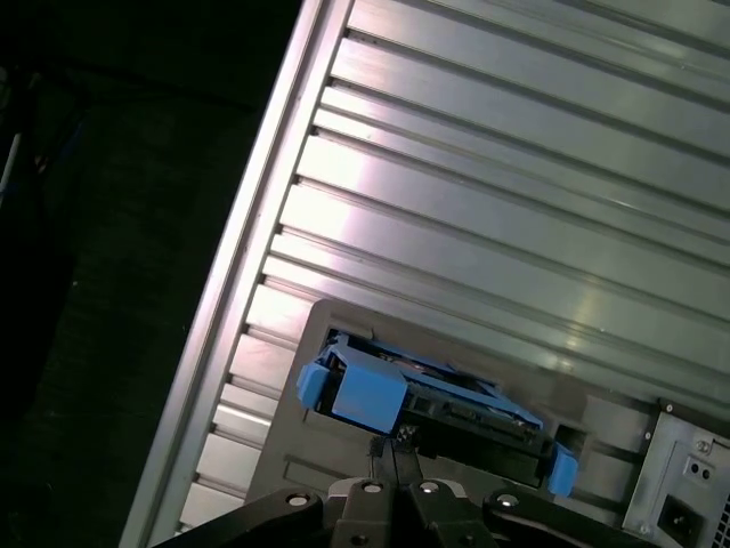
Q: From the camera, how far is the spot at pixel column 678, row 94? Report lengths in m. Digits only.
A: 0.341
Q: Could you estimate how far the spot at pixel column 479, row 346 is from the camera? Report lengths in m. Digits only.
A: 0.342
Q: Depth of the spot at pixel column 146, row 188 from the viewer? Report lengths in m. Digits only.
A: 1.165
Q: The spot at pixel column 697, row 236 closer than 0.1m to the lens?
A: No
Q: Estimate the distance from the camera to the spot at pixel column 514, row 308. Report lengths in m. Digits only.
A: 0.343
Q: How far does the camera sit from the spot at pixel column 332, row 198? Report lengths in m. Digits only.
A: 0.344
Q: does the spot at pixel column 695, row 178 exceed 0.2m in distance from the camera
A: Yes
